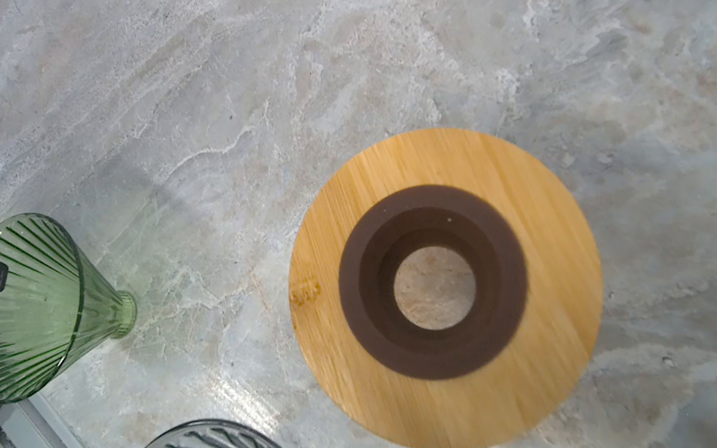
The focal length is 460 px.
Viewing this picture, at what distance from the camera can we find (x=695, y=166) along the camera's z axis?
23.6cm

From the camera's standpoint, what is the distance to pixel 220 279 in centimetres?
28.8

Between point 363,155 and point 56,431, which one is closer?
point 363,155

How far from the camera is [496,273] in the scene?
0.15m

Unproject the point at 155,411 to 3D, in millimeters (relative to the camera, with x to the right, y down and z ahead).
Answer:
(-131, 113, 279)

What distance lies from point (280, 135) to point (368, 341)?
18.0 centimetres

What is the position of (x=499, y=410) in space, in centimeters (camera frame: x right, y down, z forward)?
(4.1, 5.2, 14.2)

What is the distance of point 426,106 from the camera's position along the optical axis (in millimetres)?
277

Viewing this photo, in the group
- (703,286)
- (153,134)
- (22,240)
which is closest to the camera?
(703,286)

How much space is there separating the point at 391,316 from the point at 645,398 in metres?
0.14

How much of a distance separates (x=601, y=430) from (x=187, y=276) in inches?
9.53

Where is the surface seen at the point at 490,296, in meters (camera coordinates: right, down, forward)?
(0.042, 0.023, 0.155)

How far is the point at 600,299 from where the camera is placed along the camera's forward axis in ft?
0.47

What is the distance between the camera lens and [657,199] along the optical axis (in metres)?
0.24

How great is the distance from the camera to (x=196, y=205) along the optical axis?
1.000 ft

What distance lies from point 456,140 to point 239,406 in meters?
0.20

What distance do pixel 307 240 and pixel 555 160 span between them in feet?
0.50

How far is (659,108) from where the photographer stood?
246mm

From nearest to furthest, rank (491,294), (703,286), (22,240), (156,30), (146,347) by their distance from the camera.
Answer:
(491,294) < (703,286) < (22,240) < (146,347) < (156,30)

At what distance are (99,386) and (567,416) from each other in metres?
0.28

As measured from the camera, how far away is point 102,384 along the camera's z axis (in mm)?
294

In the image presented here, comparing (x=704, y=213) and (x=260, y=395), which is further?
(x=260, y=395)

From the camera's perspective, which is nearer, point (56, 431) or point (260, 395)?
point (260, 395)
